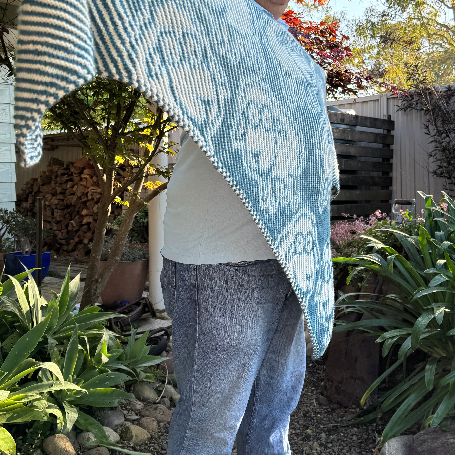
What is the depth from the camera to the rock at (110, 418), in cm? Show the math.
Opposite edges: (103, 426), (119, 410)
Physical size across the view ≈ 9.5 cm
Apparent size = sqrt((119 - 103)^2 + (426 - 410)^2) = 23 px
Focal length ≈ 550 px
Depth = focal length * physical size / apparent size = 550 * 9.5 / 23 = 227.2 cm
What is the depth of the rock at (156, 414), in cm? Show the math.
Opposite edges: (141, 409), (170, 421)
Physical size across the view ≈ 13.2 cm
Apparent size = sqrt((170 - 141)^2 + (421 - 409)^2) = 31 px
Depth = focal length * physical size / apparent size = 550 * 13.2 / 31 = 234.2 cm
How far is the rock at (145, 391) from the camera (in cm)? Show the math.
Opposite edges: (133, 393), (157, 393)
Physical size across the view ≈ 11.1 cm
Apparent size = 157 - 133 = 24 px
Depth = focal length * physical size / apparent size = 550 * 11.1 / 24 = 254.4 cm
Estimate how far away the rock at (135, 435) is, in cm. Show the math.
Opposite edges: (119, 435), (150, 435)
Physical size across the view ≈ 12.2 cm
Apparent size = 150 - 119 = 31 px
Depth = focal length * physical size / apparent size = 550 * 12.2 / 31 = 216.5 cm
